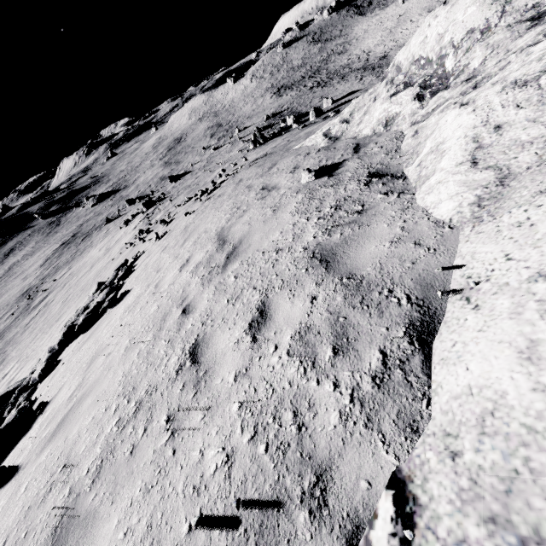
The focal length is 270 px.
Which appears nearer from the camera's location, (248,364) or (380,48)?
(248,364)

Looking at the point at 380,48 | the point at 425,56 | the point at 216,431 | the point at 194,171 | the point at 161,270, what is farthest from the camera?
the point at 380,48

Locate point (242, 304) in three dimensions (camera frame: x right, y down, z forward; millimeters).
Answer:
(-437, 449, 3939)

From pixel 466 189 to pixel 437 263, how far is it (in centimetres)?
106

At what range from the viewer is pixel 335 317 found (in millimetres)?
2725

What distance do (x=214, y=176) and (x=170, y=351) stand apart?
24859 millimetres

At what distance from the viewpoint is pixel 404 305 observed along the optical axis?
2.40 m

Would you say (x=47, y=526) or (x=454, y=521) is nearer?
(x=454, y=521)

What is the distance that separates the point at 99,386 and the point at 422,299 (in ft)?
17.0

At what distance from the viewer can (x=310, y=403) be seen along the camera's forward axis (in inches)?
86.7

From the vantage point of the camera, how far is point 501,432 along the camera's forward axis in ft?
4.53

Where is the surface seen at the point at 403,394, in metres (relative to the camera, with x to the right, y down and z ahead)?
(0.91, 0.84, 1.89)

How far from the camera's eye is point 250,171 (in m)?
11.8

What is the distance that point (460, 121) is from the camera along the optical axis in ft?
12.0

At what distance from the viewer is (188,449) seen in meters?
2.60

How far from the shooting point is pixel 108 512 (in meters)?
2.60

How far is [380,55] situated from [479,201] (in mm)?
61769

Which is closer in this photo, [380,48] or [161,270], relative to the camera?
[161,270]

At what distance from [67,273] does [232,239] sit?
36.7 m

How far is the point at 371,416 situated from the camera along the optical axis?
190cm

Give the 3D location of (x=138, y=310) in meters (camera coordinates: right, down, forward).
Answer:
(-3.28, 0.91, 6.67)

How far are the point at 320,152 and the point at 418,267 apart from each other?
254 inches

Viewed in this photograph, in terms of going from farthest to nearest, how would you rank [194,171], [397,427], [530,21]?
[194,171] → [530,21] → [397,427]
